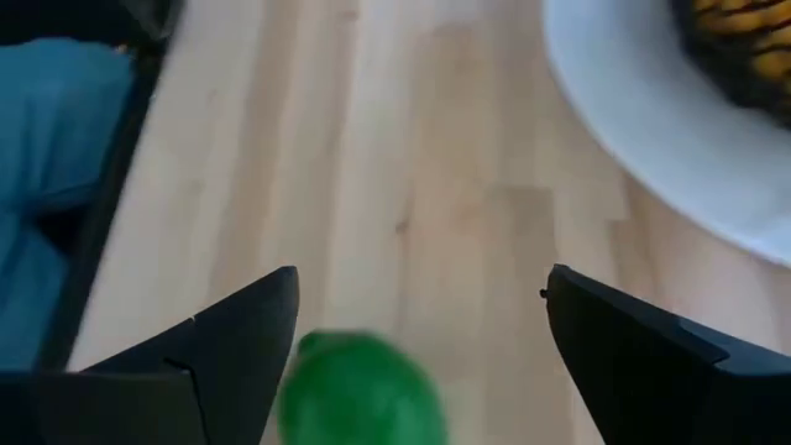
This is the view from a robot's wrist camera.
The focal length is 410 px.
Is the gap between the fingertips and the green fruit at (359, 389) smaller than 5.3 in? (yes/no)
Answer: Yes.
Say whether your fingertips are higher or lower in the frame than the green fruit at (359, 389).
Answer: Higher.
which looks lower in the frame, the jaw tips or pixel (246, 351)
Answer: Pixel (246, 351).
